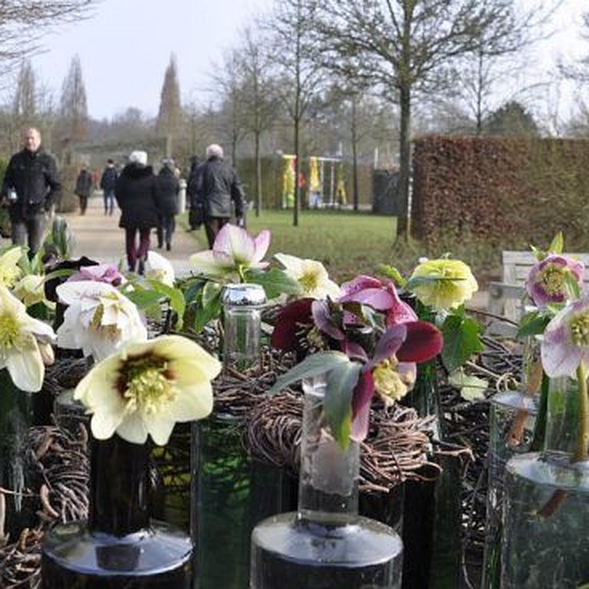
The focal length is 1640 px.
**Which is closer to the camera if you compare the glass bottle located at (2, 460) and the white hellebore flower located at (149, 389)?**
white hellebore flower

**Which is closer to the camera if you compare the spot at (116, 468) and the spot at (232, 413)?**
spot at (116, 468)

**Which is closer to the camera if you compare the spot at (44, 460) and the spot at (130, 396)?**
spot at (130, 396)

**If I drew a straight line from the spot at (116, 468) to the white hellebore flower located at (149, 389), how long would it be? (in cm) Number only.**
5.5

